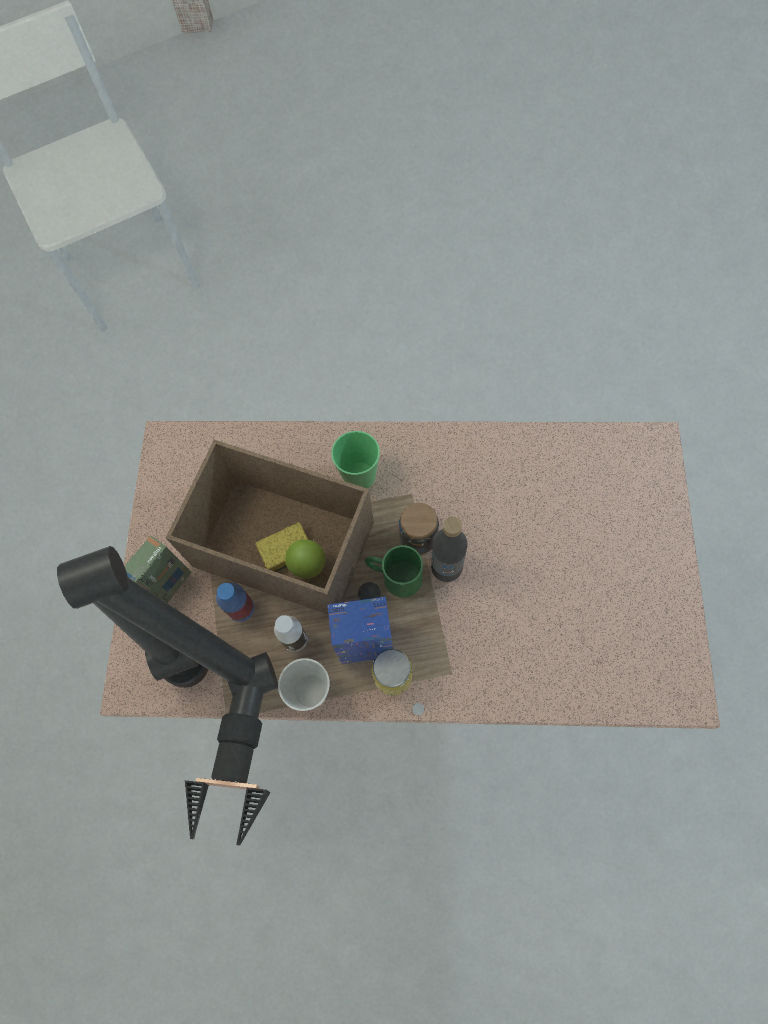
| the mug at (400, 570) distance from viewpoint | 1.40m |
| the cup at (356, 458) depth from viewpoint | 1.47m |
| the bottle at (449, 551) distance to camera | 1.25m |
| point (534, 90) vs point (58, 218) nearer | point (58, 218) |
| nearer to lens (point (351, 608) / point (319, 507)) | point (351, 608) |
